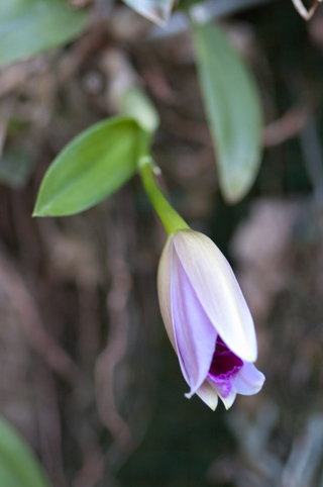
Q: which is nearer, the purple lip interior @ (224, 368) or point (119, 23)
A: the purple lip interior @ (224, 368)
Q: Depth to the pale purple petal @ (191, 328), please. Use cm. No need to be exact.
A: 22cm
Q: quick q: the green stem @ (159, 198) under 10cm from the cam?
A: no
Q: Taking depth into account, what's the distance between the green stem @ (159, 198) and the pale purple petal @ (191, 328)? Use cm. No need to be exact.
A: 5cm
